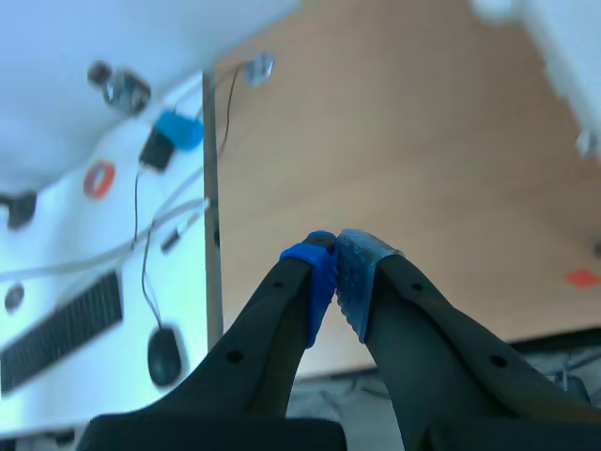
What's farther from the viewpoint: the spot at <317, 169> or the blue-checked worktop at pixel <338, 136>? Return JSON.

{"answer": null}

